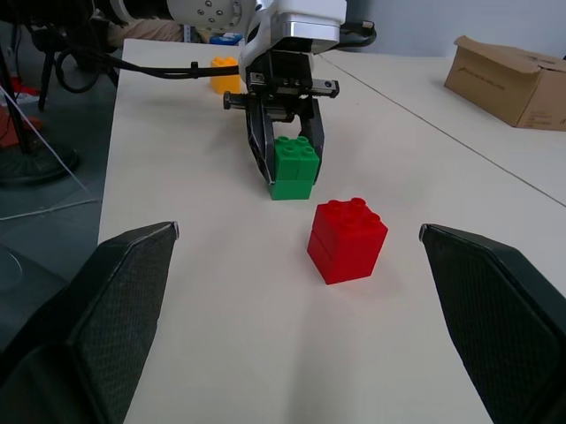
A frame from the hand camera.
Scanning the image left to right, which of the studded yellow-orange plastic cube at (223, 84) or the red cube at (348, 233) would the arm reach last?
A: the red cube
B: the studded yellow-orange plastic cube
A
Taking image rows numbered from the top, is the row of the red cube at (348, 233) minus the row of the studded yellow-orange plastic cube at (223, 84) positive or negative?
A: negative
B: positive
B
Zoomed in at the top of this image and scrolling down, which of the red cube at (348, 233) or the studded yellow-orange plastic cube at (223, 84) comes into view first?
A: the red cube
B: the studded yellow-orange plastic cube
B
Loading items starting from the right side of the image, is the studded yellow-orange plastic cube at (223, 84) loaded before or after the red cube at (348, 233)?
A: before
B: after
B
